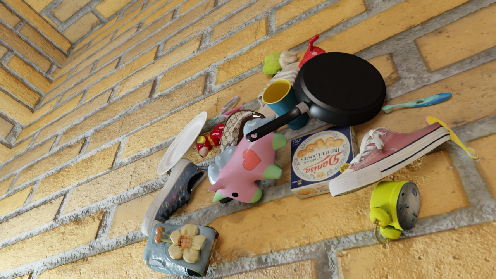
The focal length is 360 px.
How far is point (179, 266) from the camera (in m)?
0.766
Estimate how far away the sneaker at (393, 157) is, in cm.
64.8
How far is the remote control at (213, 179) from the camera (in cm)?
94.3
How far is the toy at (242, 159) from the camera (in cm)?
82.7
